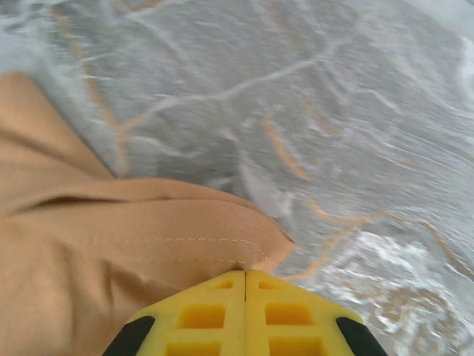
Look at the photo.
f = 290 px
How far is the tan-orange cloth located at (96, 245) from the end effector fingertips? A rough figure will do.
Around 54 mm.

